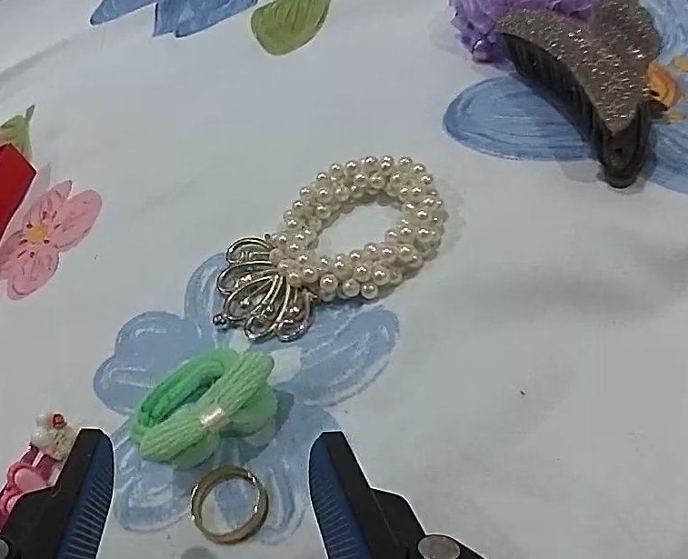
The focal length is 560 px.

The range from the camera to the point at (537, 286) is 16.6 centimeters.
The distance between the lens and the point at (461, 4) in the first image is 24.9 centimeters.
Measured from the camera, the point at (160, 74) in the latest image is 31.2 centimeters away.
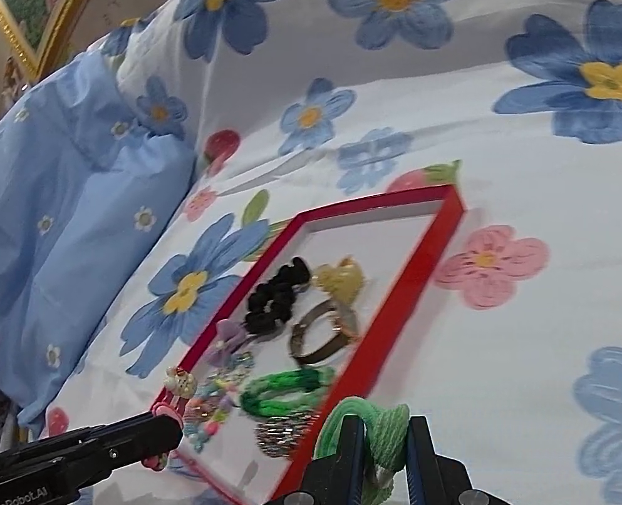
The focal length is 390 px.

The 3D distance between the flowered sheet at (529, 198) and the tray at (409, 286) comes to 12.6 centimeters.
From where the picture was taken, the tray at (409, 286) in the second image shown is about 25.4 centimeters away.
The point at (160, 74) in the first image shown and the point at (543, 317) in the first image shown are 26.4 centimeters apart.
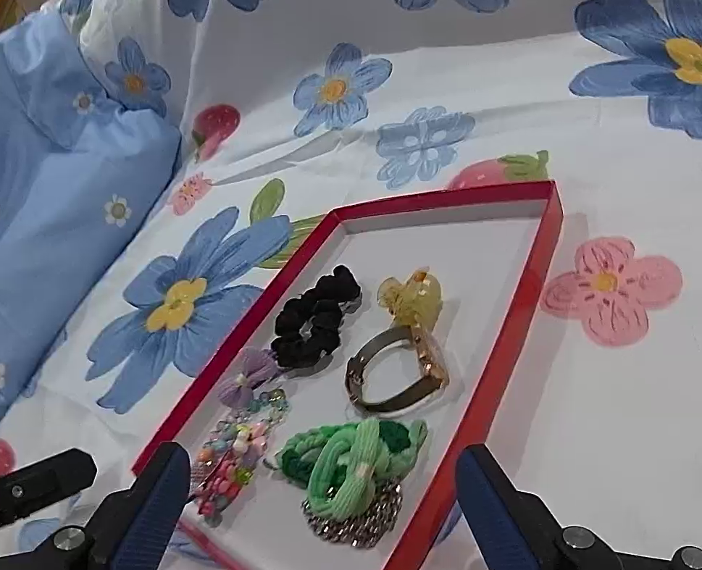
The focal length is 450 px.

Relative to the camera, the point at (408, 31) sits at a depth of 45.6 centimeters.
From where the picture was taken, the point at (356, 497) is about 17.7 centimeters away.
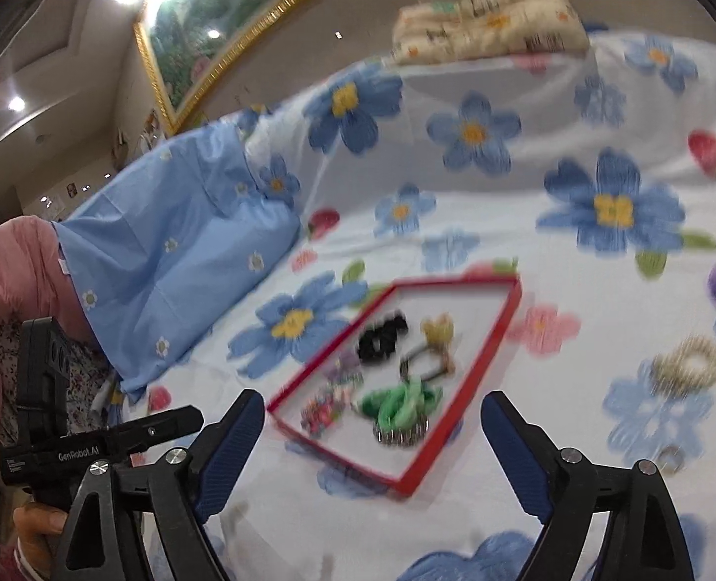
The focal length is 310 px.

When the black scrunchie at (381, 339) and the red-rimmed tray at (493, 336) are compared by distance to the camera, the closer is the red-rimmed tray.
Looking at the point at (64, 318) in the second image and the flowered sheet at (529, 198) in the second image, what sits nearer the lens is the flowered sheet at (529, 198) in the second image.
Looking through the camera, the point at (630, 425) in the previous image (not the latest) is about 16.1 centimeters away.
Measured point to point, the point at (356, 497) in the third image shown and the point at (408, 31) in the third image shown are 48.2 centimeters apart.
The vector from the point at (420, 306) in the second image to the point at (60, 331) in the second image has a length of 65.0 centimeters.
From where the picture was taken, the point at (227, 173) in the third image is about 60.0 centimeters away.
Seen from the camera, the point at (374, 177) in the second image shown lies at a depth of 45.6 centimeters.
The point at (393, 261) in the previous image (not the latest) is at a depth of 34.2 centimeters.
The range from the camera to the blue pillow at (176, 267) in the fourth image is 70.9 centimeters.
